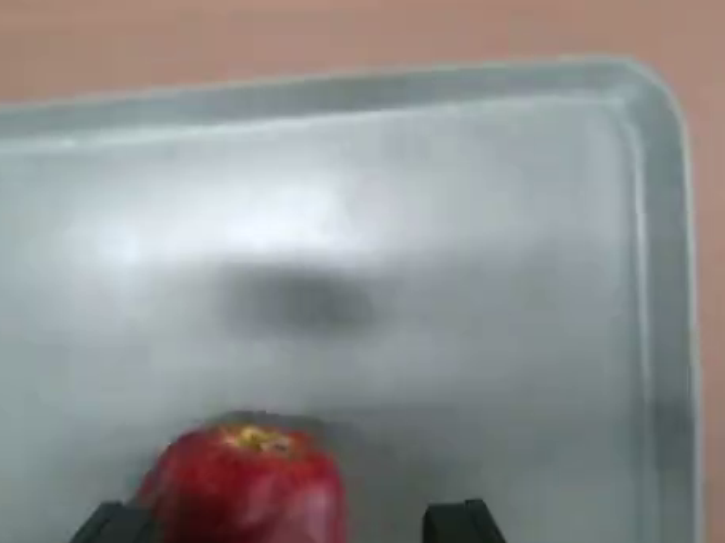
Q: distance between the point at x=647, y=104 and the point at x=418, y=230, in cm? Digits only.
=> 9.6
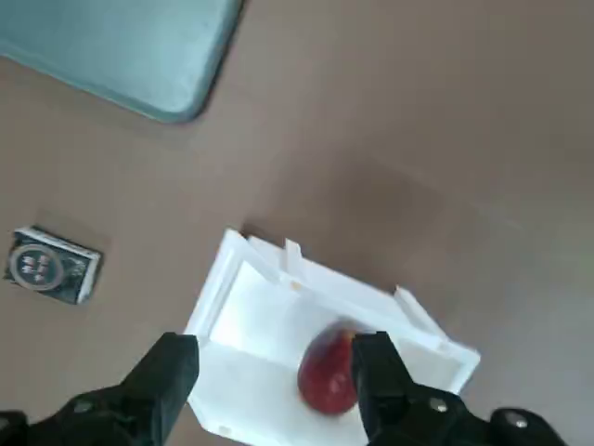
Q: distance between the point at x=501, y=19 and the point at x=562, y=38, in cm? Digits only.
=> 6.6
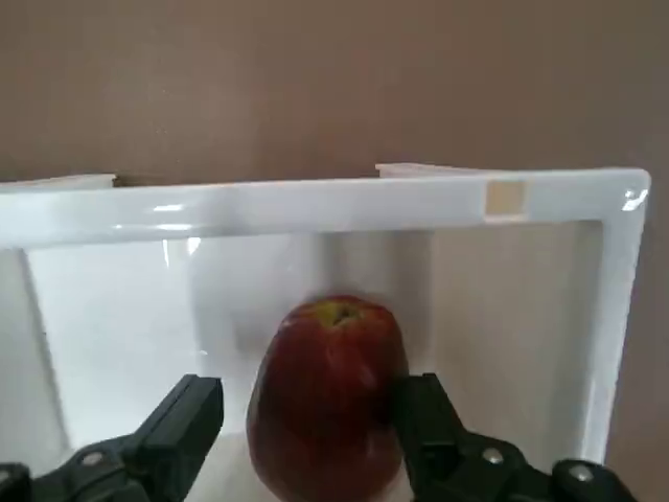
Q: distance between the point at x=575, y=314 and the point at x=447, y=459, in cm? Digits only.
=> 5.3
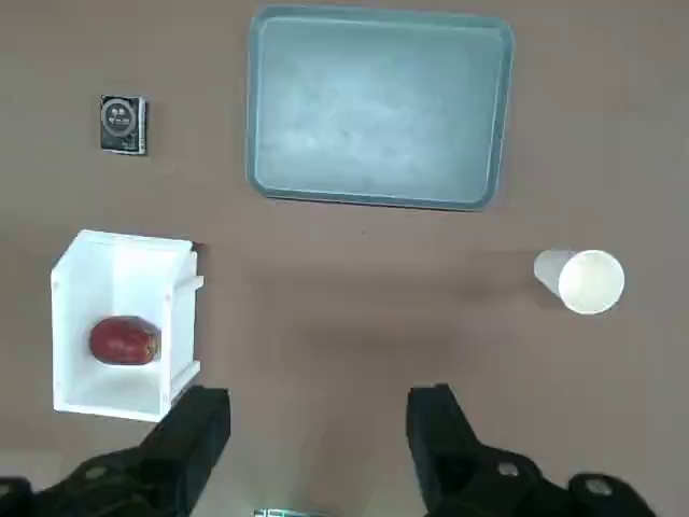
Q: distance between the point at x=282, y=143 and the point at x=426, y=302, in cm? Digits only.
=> 30.7
